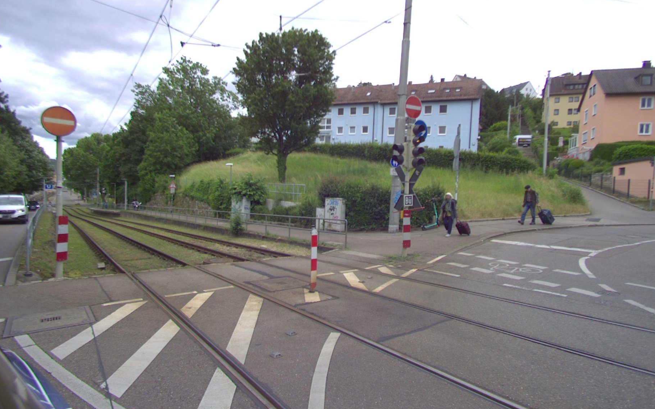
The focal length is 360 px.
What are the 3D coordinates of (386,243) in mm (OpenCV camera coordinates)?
(2017, 1293, 12267)

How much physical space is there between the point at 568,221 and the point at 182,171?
46450mm

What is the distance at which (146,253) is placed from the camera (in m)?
12.5

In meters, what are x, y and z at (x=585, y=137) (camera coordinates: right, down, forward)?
(33.48, -8.43, 47.22)

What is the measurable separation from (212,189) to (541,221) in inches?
916

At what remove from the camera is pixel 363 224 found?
51.0 ft

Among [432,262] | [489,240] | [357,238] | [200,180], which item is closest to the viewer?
[432,262]

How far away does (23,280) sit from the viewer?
741cm

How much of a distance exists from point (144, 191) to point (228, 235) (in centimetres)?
3717

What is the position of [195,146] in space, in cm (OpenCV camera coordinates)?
(-2070, -885, 5546)

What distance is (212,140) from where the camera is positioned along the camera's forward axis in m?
57.7

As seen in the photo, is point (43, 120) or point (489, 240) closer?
point (43, 120)

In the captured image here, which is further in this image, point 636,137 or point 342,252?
point 636,137

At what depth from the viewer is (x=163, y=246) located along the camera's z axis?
14.9 metres

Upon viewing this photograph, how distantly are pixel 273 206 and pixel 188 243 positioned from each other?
23.2 ft

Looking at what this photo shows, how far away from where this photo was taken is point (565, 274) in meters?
7.31

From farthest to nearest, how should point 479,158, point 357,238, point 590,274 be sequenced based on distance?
point 479,158
point 357,238
point 590,274

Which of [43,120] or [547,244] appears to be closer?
[43,120]

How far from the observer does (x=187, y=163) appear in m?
50.7

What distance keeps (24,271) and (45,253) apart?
3083mm

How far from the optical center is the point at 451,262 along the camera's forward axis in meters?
8.75

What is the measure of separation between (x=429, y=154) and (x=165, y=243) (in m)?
27.9

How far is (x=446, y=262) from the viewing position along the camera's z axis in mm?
8825
